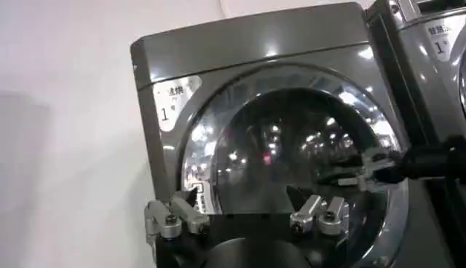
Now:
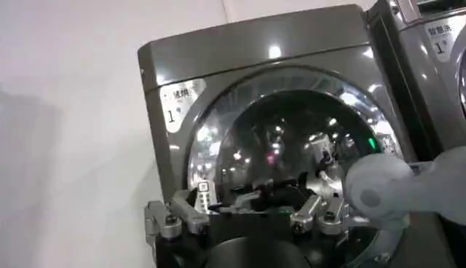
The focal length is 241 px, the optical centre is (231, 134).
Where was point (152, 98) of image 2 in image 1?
[145, 95]
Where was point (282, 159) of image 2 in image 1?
[280, 159]
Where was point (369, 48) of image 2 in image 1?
[368, 47]
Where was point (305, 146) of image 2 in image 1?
[303, 146]
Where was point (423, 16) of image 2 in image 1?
[423, 15]
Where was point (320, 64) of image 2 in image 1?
[319, 62]
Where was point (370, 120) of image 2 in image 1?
[369, 120]
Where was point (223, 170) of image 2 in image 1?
[219, 170]
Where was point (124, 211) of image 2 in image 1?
[117, 213]
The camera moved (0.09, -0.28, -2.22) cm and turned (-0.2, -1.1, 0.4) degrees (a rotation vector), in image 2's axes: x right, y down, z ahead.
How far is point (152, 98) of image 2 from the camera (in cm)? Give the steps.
In image 1: (145, 95)
Lens distortion: small
Without the rotation = (145, 95) rotated by (0.2, 1.1, -0.4) degrees = (150, 95)
Parallax in y = 95 - 98 = -3 px, too small to triangulate
Estimated depth ≈ 60.6 cm
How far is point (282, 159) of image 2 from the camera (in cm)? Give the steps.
In image 1: (280, 159)
Lens distortion: small
Without the rotation = (280, 159) rotated by (0.2, 1.1, -0.4) degrees = (285, 158)
Parallax in x = 285 - 282 = 3 px, too small to triangulate
Estimated depth ≈ 60.3 cm
